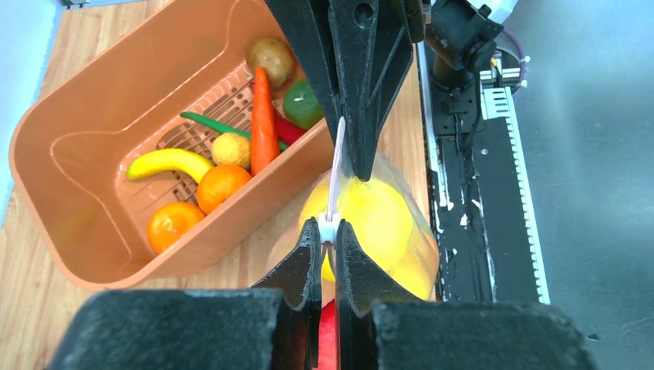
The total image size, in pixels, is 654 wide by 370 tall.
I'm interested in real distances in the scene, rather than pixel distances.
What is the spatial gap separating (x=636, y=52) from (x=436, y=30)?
1.107 feet

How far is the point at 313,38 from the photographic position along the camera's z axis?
14.2 centimetres

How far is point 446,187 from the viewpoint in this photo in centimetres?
47.3

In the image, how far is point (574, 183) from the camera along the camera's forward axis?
448 mm

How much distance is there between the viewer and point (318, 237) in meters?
0.12

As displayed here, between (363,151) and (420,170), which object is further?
(420,170)

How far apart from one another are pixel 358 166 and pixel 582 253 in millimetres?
407

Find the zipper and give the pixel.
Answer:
(336, 165)

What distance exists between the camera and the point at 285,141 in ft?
1.56

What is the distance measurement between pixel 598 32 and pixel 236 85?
574 millimetres

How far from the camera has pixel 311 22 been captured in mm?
137

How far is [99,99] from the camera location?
1.459 ft

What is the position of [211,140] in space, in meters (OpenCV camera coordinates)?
(-0.188, -0.074, 0.516)

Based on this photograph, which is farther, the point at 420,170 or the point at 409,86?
the point at 409,86

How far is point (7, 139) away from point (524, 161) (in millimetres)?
871

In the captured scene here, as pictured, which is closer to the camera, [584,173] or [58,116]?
[58,116]

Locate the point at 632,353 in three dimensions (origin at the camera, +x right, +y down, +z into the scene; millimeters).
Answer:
(349, 193, 386)

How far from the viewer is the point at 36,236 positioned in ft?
1.78
